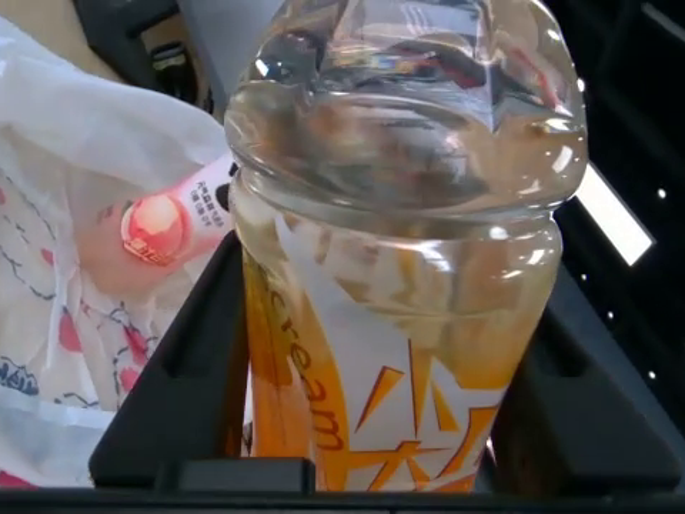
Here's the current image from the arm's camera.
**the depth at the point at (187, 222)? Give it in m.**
0.328 metres

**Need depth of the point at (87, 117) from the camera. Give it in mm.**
307 millimetres

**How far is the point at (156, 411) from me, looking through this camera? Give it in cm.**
7.0 centimetres

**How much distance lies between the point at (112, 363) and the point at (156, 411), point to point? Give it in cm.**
27.9 centimetres

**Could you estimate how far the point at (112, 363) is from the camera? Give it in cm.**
31.3 centimetres

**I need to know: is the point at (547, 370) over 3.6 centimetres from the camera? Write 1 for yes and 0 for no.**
1

